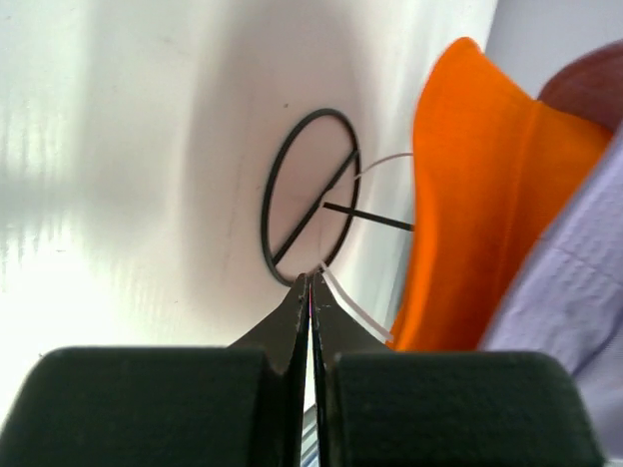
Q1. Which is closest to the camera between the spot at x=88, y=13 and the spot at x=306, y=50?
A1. the spot at x=88, y=13

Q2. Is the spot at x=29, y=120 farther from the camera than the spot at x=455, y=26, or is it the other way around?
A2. the spot at x=455, y=26

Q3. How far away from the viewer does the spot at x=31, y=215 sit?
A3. 13.9 centimeters

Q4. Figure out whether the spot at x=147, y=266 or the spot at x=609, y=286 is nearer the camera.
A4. the spot at x=609, y=286

